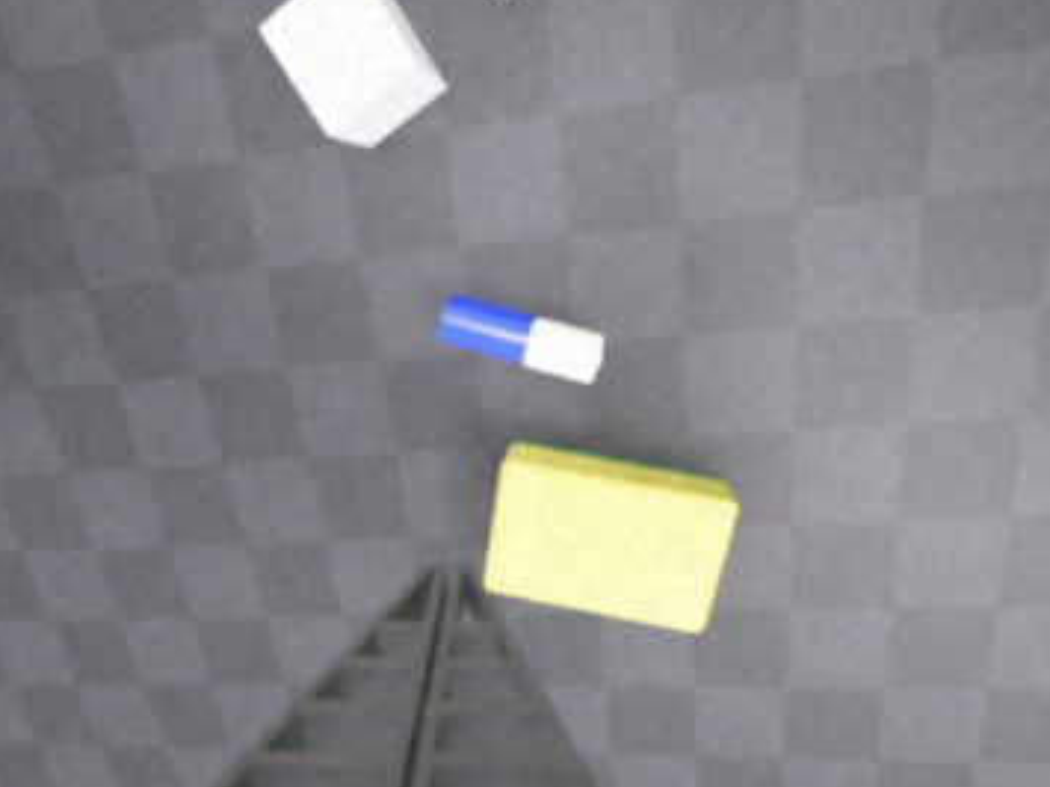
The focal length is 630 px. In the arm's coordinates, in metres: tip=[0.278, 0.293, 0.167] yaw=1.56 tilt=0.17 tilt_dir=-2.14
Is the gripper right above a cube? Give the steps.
Cube: at (353, 54)
Going straight down, the gripper lands at: (556, 350)
Error right in the image ≈ -0.075 m
Error up in the image ≈ 0.107 m
Image right, in the arm's axes = (cos(yaw), sin(yaw)) = (cos(1.56), sin(1.56)) = (0.011, 1.000)
Image up, in the arm's axes = (-sin(yaw), cos(yaw)) = (-1.000, 0.011)
Move = error right · image right + error up · image up = -0.075 · (0.011, 1.000) + 0.107 · (-1.000, 0.011) = (-0.108, -0.074) m
New position = tip + move = (0.278, 0.293) + (-0.108, -0.074) = (0.170, 0.219) m
Length of the move = √((-0.108)² + (-0.074)²) = 0.131 m
Lined up (within 0.02 m)? 0.131 ≥ 0.02, so no
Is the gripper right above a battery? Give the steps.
Battery: at (522, 338)
Going straight down, the gripper lands at: (556, 350)
Error right in the image ≈ -0.015 m
Error up in the image ≈ 0.004 m
Image right, in the arm's axes = (cos(yaw), sin(yaw)) = (cos(1.56), sin(1.56)) = (0.011, 1.000)
Image up, in the arm's axes = (-sin(yaw), cos(yaw)) = (-1.000, 0.011)
Move = error right · image right + error up · image up = -0.015 · (0.011, 1.000) + 0.004 · (-1.000, 0.011) = (-0.004, -0.015) m
New position = tip + move = (0.278, 0.293) + (-0.004, -0.015) = (0.274, 0.278) m
Length of the move = √((-0.004)² + (-0.015)²) = 0.016 m
Lined up (within 0.02 m)? 0.016 < 0.02, so yes
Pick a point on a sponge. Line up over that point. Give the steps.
Sponge: at (610, 534)
Going straight down, the gripper lands at: (556, 350)
Error right in the image ≈ 0.028 m
Error up in the image ≈ -0.080 m
Image right, in the arm's axes = (cos(yaw), sin(yaw)) = (cos(1.56), sin(1.56)) = (0.011, 1.000)
Image up, in the arm's axes = (-sin(yaw), cos(yaw)) = (-1.000, 0.011)
Move = error right · image right + error up · image up = 0.028 · (0.011, 1.000) + (-0.080) · (-1.000, 0.011) = (0.080, 0.027) m
New position = tip + move = (0.278, 0.293) + (0.080, 0.027) = (0.358, 0.320) m
Length of the move = √(0.080² + 0.027²) = 0.084 m
Lined up before the move (within 0.02 m)? 0.084 ≥ 0.02, so no
